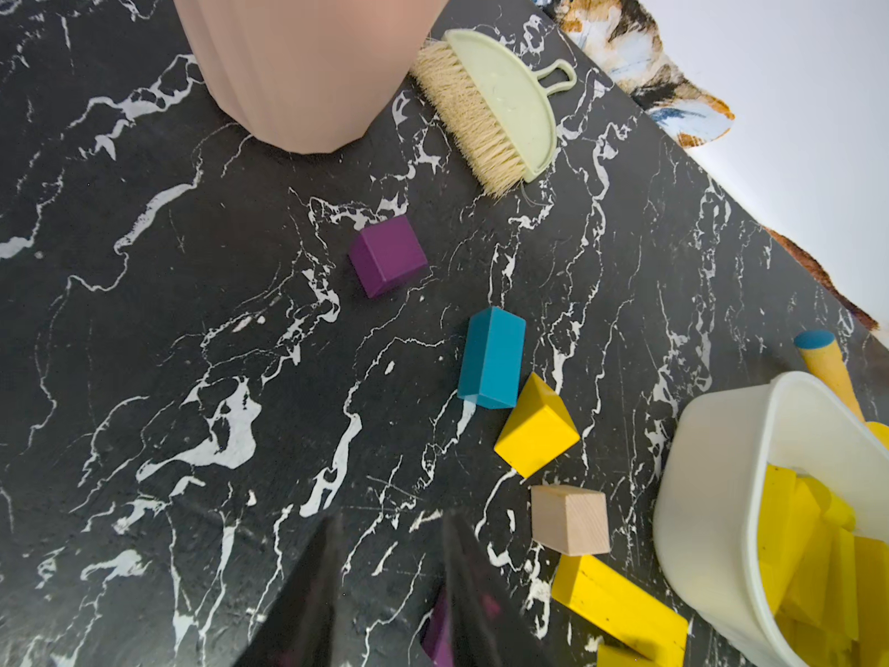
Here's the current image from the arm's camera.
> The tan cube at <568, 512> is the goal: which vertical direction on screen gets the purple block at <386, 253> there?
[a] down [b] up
a
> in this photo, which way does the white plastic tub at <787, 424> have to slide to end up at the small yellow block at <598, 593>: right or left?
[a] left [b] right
a
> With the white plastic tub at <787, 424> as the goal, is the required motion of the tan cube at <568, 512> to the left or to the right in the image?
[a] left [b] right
b
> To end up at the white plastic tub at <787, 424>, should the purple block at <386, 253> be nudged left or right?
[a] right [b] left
a
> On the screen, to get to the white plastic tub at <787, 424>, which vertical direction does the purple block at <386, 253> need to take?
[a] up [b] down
b
